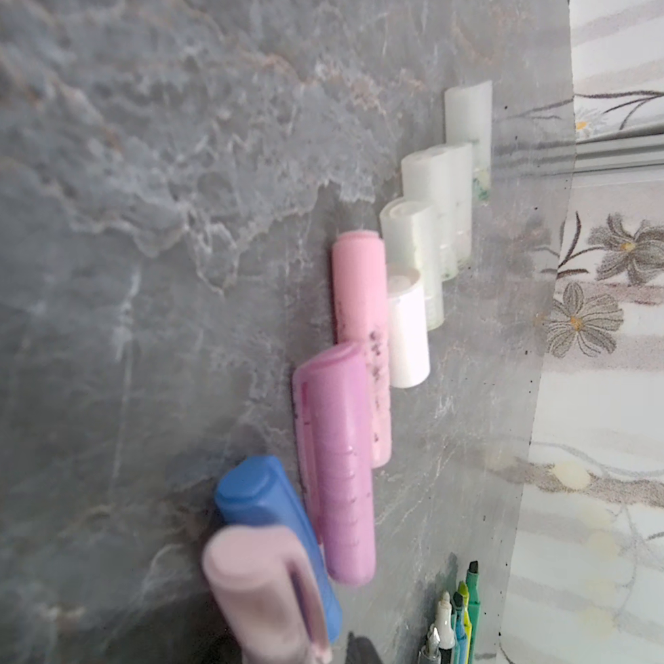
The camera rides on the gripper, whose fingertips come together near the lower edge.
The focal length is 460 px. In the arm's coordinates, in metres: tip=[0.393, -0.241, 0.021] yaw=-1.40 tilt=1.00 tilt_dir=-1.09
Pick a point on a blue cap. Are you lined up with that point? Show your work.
Blue cap: pixel (258, 500)
Spot straight below the gripper: (284, 658)
Offset right in the image: about -0.007 m
Offset up in the image: about 0.035 m
Image right, in the arm's axes = (cos(yaw), sin(yaw)) = (cos(-1.40), sin(-1.40)) = (0.170, -0.985)
Image up, in the arm's axes = (-sin(yaw), cos(yaw)) = (0.985, 0.170)
Move = offset right * image right + offset up * image up = -0.007 * (0.170, -0.985) + 0.035 * (0.985, 0.170) = (0.033, 0.013) m
New position = tip + move = (0.393, -0.241) + (0.033, 0.013) = (0.426, -0.228) m
Distance to move = sqrt(0.033^2 + 0.013^2) = 0.035 m
Lined up (within 0.02 m)? 0.035 >= 0.02, so no
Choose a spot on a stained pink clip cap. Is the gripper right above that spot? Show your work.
Stained pink clip cap: pixel (258, 571)
Spot straight below the gripper: (284, 658)
Offset right in the image: about -0.012 m
Offset up in the image: about 0.025 m
Image right, in the arm's axes = (cos(yaw), sin(yaw)) = (cos(-1.40), sin(-1.40)) = (0.170, -0.985)
Image up, in the arm's axes = (-sin(yaw), cos(yaw)) = (0.985, 0.170)
Move = offset right * image right + offset up * image up = -0.012 * (0.170, -0.985) + 0.025 * (0.985, 0.170) = (0.023, 0.016) m
New position = tip + move = (0.393, -0.241) + (0.023, 0.016) = (0.416, -0.225) m
Distance to move = sqrt(0.023^2 + 0.016^2) = 0.028 m
Lined up (within 0.02 m)? 0.028 >= 0.02, so no
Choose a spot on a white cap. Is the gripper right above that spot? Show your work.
White cap: pixel (407, 319)
Spot straight below the gripper: (284, 658)
Offset right in the image: about 0.056 m
Offset up in the image: about 0.062 m
Image right, in the arm's axes = (cos(yaw), sin(yaw)) = (cos(-1.40), sin(-1.40)) = (0.170, -0.985)
Image up, in the arm's axes = (-sin(yaw), cos(yaw)) = (0.985, 0.170)
Move = offset right * image right + offset up * image up = 0.056 * (0.170, -0.985) + 0.062 * (0.985, 0.170) = (0.071, -0.045) m
New position = tip + move = (0.393, -0.241) + (0.071, -0.045) = (0.464, -0.286) m
Distance to move = sqrt(0.071^2 + (-0.045)^2) = 0.084 m
Lined up (within 0.02 m)? 0.084 >= 0.02, so no
